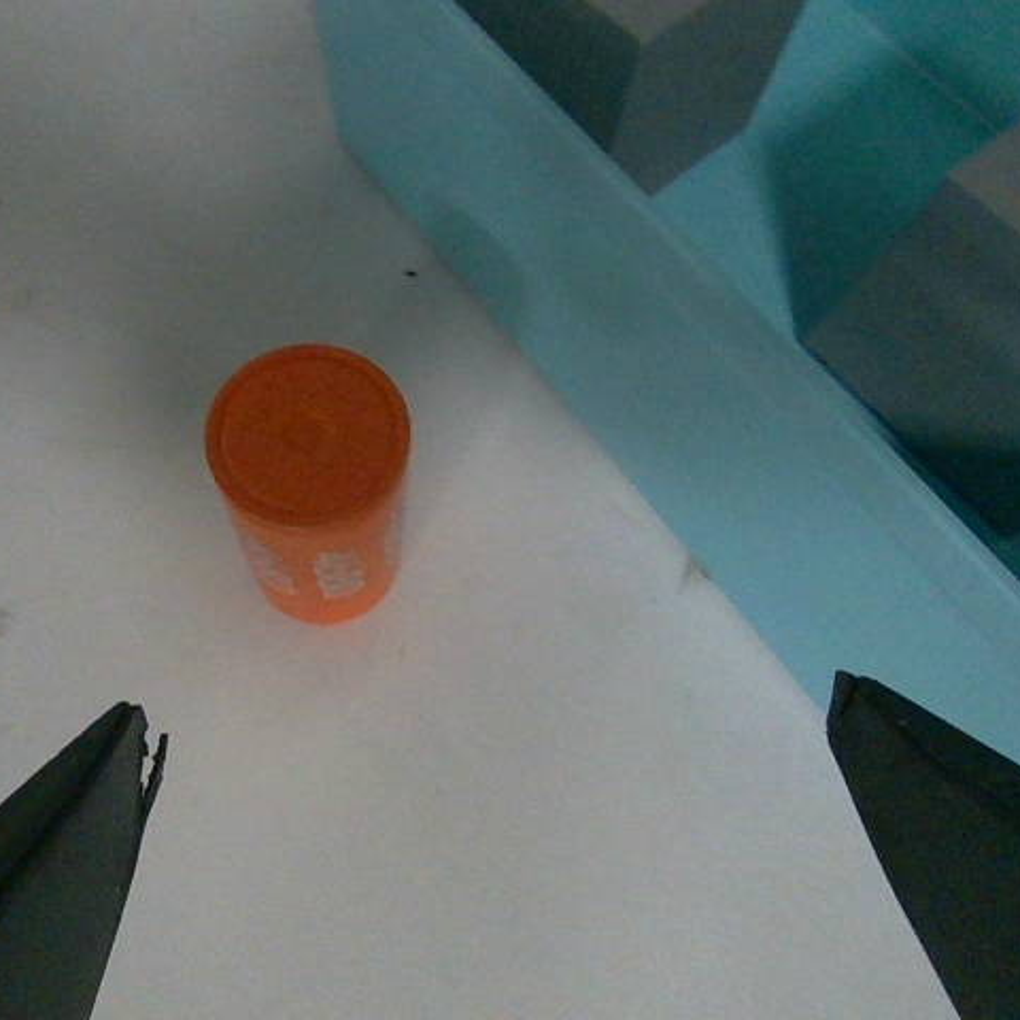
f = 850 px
The cylinder measures four centimetres across.
From where the picture was taken, the cylinder is about eighteen centimetres away.
